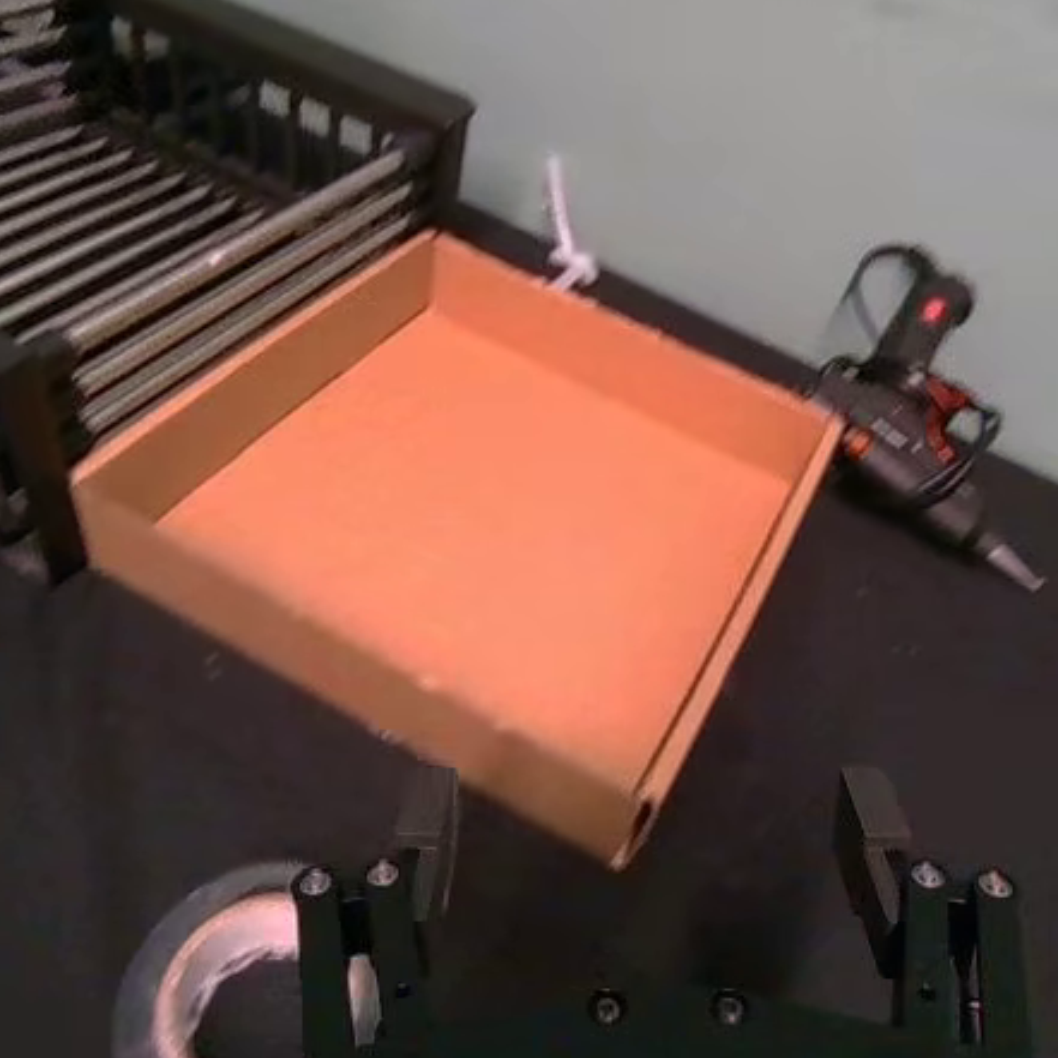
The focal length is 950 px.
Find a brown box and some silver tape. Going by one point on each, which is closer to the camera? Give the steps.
Brown box: pixel (473, 505), depth ≈ 35.7 cm
Silver tape: pixel (233, 924), depth ≈ 22.9 cm
Comparison: 22.9 < 35.7
Answer: silver tape
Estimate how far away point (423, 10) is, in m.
0.484
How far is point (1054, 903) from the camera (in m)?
0.292
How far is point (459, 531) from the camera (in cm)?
34.6
